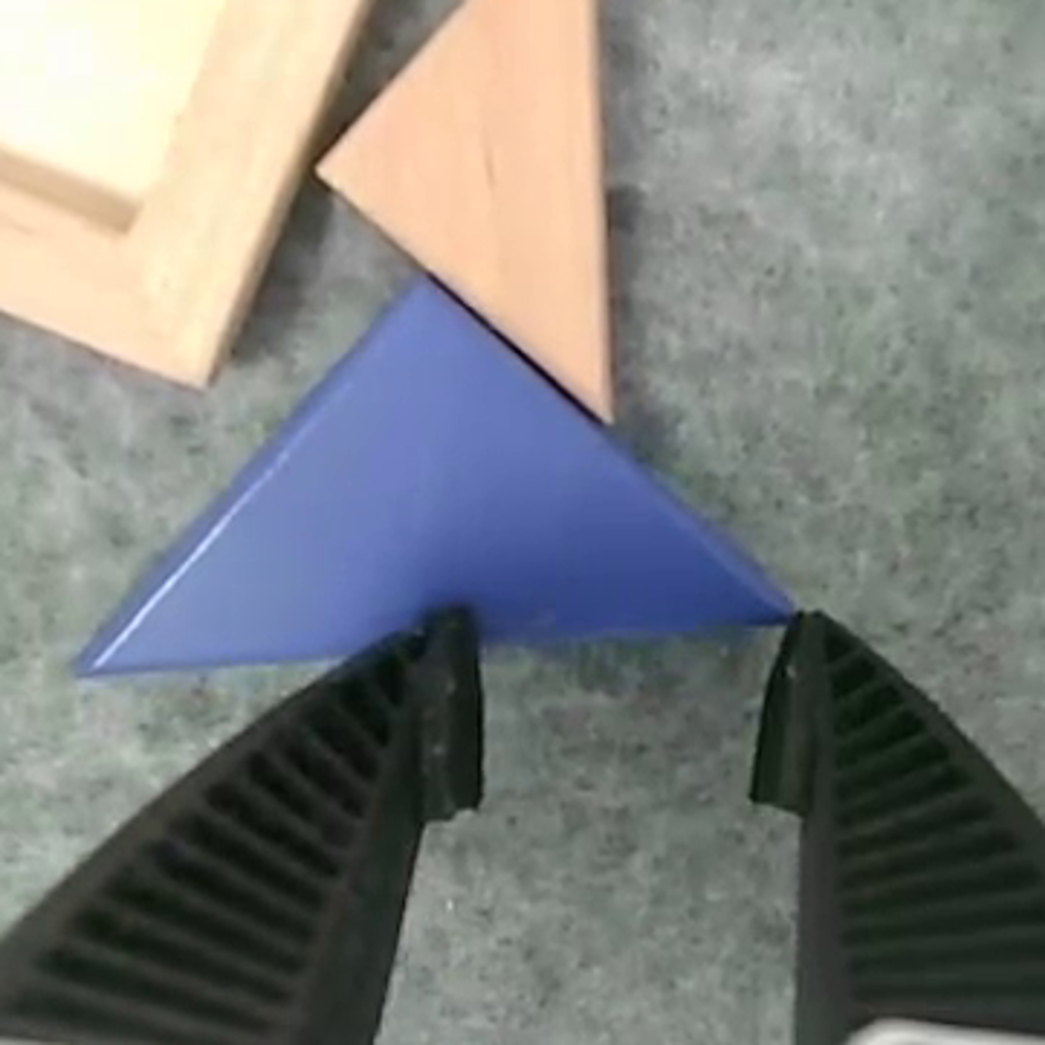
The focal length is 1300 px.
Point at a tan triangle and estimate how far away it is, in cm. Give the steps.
Position in the image: (499, 157)
Edges: (325, 154), (599, 144)
Apparent size = √((599 − 325)² + (154 − 144)²) = 274 px
Real size ≈ 2.3 cm
Distance = focal length × real size ÷ apparent size = 1300 × 2.3 ÷ 274 = 10.9 cm
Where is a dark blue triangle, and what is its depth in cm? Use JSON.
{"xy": [453, 522], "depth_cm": 11.5}
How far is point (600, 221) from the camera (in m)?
0.11
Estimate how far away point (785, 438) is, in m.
0.13
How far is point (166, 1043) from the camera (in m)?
0.08
